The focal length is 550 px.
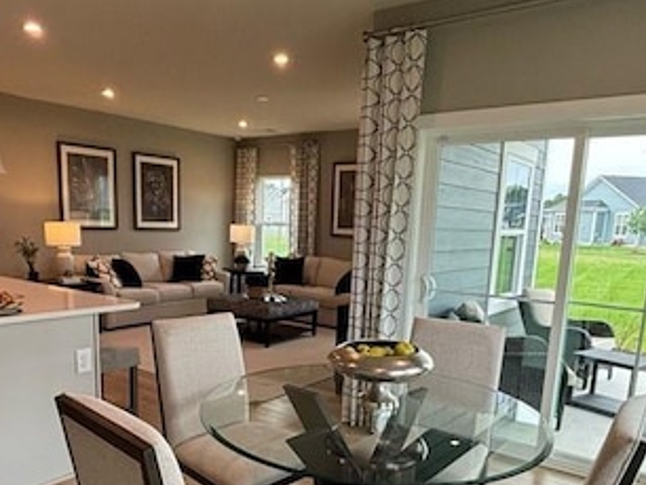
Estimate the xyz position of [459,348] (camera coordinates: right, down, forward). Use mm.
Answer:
(636, 519, 2567)

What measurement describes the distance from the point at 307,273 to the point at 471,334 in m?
5.13

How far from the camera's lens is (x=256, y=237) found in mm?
9059

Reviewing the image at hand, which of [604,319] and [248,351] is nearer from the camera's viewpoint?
[604,319]

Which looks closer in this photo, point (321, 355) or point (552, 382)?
point (552, 382)

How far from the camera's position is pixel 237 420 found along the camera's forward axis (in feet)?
6.30

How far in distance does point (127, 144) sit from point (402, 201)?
5.21 m

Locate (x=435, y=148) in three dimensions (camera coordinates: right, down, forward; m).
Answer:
(0.68, -0.53, 3.54)

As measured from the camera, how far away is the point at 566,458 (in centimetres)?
305

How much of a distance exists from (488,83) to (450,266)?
1078 mm

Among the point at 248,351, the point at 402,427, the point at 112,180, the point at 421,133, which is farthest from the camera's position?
the point at 112,180

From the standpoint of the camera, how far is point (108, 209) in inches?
286

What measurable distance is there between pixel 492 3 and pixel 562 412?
2345 millimetres

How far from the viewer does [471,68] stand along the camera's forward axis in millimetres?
3337

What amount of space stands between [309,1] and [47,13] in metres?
1.71

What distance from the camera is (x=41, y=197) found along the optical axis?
260 inches

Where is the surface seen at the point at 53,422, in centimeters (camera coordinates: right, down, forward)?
(-139, 94, 266)

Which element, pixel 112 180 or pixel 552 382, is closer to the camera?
pixel 552 382

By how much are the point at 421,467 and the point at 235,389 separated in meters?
0.98

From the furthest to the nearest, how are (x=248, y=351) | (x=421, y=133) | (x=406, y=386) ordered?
(x=248, y=351)
(x=421, y=133)
(x=406, y=386)

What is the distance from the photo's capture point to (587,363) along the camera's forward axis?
3.23 meters

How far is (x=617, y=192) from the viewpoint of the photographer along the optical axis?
307cm

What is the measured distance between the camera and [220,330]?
245 centimetres
